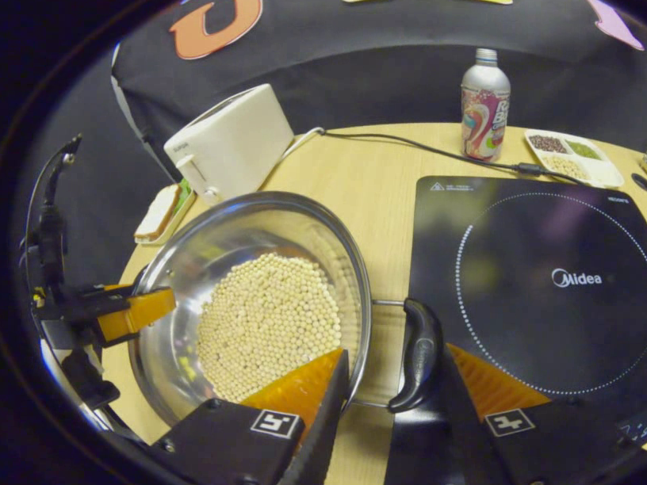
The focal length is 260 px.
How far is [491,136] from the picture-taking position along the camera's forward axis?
26.1cm

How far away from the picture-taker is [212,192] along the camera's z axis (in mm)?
385

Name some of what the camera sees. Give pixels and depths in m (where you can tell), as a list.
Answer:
- black cable [422, 147]
- divided dish [576, 158]: 0.227 m
- bottle [484, 106]: 0.229 m
- steel pot [237, 225]: 0.258 m
- black induction cooktop [555, 280]: 0.129 m

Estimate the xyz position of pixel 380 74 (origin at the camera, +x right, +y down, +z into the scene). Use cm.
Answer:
(9.2, -41.9, 43.7)

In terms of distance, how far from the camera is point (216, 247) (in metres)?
0.270

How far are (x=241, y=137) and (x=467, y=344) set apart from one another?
406 mm

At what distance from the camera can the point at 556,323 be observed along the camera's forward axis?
4.36 inches

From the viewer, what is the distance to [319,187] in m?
0.372

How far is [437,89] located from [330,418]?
0.617 m

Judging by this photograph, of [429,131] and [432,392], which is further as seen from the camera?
[429,131]

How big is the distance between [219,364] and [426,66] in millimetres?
657

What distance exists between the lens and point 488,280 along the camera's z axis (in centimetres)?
15.6

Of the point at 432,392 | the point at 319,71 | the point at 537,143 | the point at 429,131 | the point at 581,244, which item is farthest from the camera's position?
the point at 319,71

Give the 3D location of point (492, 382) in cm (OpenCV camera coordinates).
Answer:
(6.8, 6.9, 7.6)

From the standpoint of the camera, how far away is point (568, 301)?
114mm

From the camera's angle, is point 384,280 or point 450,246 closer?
point 450,246

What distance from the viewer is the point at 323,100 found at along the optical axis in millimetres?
527

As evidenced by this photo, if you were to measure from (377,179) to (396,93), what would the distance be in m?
0.314
